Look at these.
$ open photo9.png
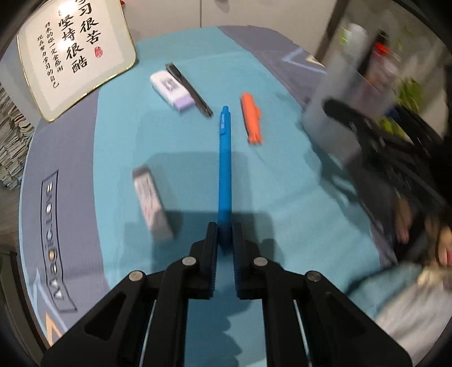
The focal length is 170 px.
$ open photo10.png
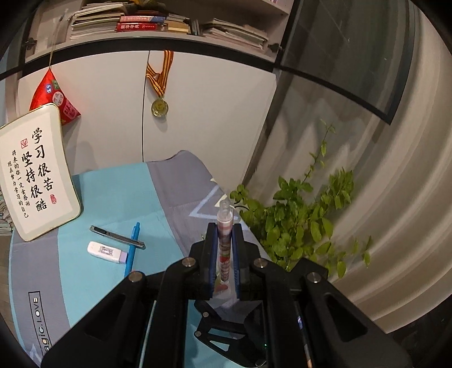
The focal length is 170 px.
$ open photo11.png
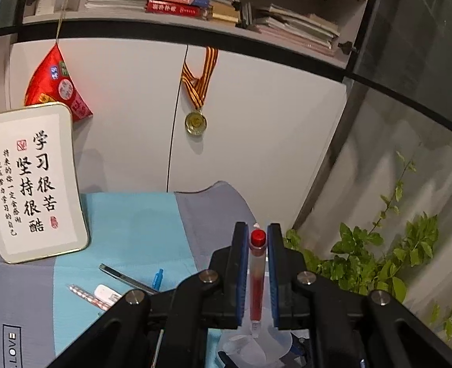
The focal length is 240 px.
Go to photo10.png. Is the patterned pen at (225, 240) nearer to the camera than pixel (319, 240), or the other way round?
The patterned pen at (225, 240)
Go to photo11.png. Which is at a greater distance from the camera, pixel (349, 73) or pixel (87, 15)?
Pixel (349, 73)
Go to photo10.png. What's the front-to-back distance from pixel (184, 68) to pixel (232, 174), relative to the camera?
Roughly 17.8 inches
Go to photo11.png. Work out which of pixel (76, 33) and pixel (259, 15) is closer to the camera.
Pixel (76, 33)
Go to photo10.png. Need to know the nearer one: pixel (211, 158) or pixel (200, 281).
Pixel (200, 281)
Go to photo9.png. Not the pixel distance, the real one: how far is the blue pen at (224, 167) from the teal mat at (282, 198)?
Roughly 2.2 inches
